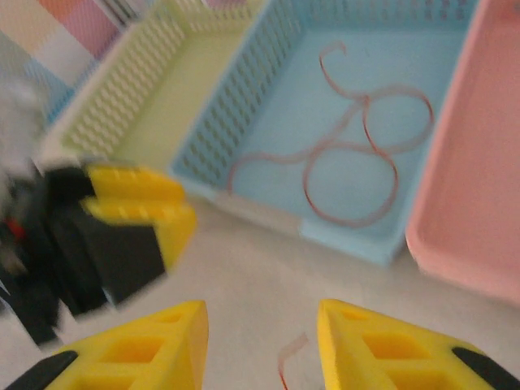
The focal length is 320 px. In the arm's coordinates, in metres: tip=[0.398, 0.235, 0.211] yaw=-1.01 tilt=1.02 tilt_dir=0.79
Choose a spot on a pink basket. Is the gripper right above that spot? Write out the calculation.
Pink basket: pixel (463, 235)
Going straight down, the gripper lands at: (348, 355)
Offset right in the picture ≈ 0.103 m
Offset up in the picture ≈ 0.082 m
Picture right, in the arm's axes = (cos(yaw), sin(yaw)) = (cos(-1.01), sin(-1.01)) = (0.532, -0.847)
Picture up, in the arm's axes = (-sin(yaw), cos(yaw)) = (0.847, 0.532)
Move = offset right * picture right + offset up * picture up = 0.103 * (0.532, -0.847) + 0.082 * (0.847, 0.532) = (0.124, -0.044) m
New position = tip + move = (0.398, 0.235) + (0.124, -0.044) = (0.522, 0.191) m
Distance to move = sqrt(0.124^2 + (-0.044)^2) = 0.132 m
Lined up (within 0.02 m)? 0.132 >= 0.02, so no
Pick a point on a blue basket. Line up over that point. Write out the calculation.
Blue basket: pixel (273, 103)
Going straight down, the gripper lands at: (348, 355)
Offset right in the picture ≈ -0.048 m
Offset up in the picture ≈ 0.278 m
Picture right, in the arm's axes = (cos(yaw), sin(yaw)) = (cos(-1.01), sin(-1.01)) = (0.532, -0.847)
Picture up, in the arm's axes = (-sin(yaw), cos(yaw)) = (0.847, 0.532)
Move = offset right * picture right + offset up * picture up = -0.048 * (0.532, -0.847) + 0.278 * (0.847, 0.532) = (0.210, 0.189) m
New position = tip + move = (0.398, 0.235) + (0.210, 0.189) = (0.608, 0.424) m
Distance to move = sqrt(0.210^2 + 0.189^2) = 0.283 m
Lined up before the move (within 0.02 m)? 0.283 >= 0.02, so no
